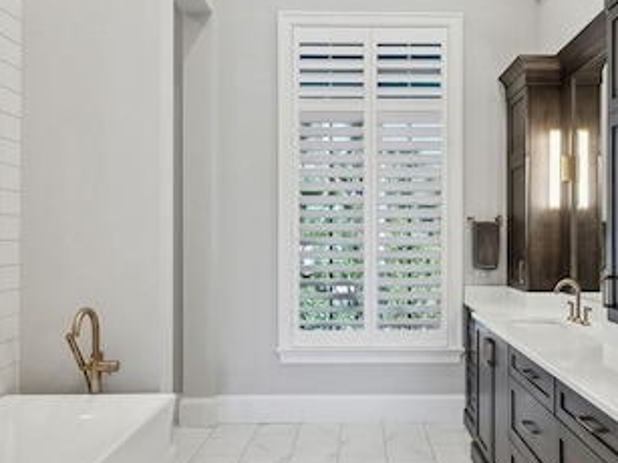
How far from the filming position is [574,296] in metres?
3.32

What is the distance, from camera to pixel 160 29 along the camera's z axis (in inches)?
127

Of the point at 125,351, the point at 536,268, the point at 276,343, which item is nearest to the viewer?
the point at 125,351

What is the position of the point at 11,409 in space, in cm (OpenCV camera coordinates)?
(-131, 79, 294)

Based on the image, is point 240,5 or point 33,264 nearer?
point 33,264

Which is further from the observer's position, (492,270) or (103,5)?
(492,270)

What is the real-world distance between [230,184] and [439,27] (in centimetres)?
185

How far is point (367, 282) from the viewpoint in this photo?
4.39 meters

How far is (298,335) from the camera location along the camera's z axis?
4437 millimetres

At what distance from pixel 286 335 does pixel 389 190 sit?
124 centimetres

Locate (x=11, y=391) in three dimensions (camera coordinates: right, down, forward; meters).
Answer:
(-1.43, 0.78, 3.21)

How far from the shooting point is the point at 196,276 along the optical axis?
4457 mm

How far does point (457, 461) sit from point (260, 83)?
9.22ft

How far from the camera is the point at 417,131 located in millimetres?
4379

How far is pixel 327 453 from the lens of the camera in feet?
12.6

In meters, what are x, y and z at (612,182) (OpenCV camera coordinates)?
(1.23, -0.20, 2.44)

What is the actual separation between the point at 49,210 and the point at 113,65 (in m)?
0.79

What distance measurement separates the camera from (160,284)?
10.5 ft

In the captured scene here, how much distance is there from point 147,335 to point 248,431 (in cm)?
142

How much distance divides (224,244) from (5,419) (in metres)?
1.93

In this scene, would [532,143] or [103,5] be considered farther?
[532,143]

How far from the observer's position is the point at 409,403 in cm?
441

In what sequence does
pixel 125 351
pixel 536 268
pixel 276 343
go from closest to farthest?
pixel 125 351, pixel 536 268, pixel 276 343
